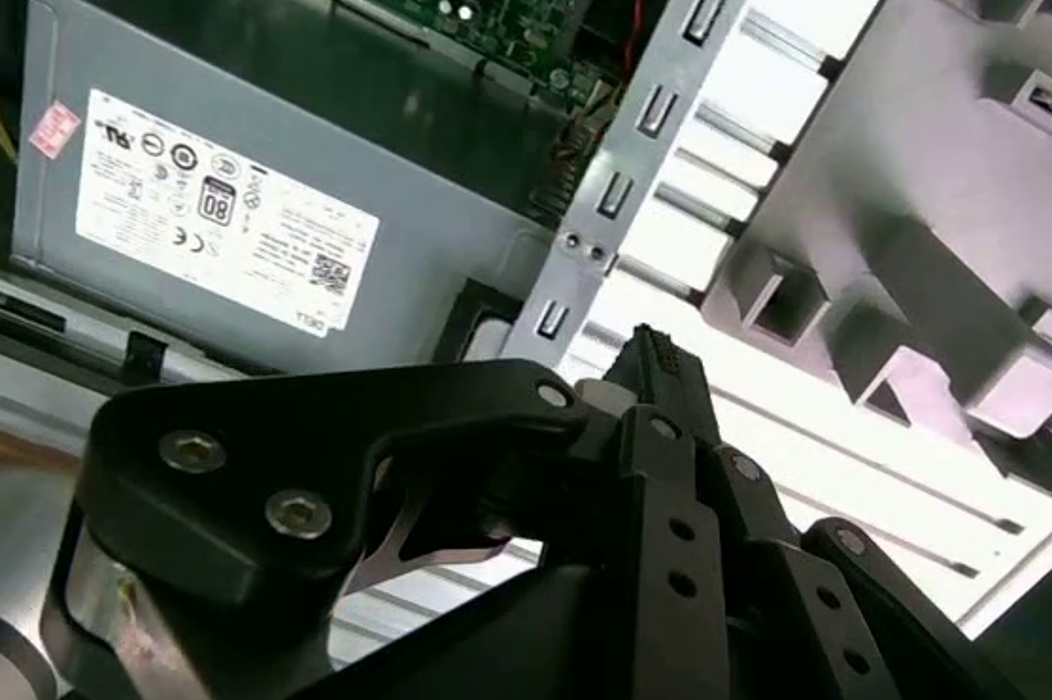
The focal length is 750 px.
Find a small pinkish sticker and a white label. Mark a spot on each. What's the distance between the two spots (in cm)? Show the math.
Small pinkish sticker: at (57, 127), depth: about 19.4 cm
White label: at (178, 202), depth: about 20.3 cm
Offset in the image plane: about 3.2 cm
Depth offset = 20.3 - 19.4 = 0.9 cm
Total distance = sqrt(offset in the image plane^2 + depth offset^2) = sqrt(3.2^2 + 0.9^2) = 3.3 cm
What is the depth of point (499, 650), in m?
0.076
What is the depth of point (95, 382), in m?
0.219
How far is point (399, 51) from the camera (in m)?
0.303
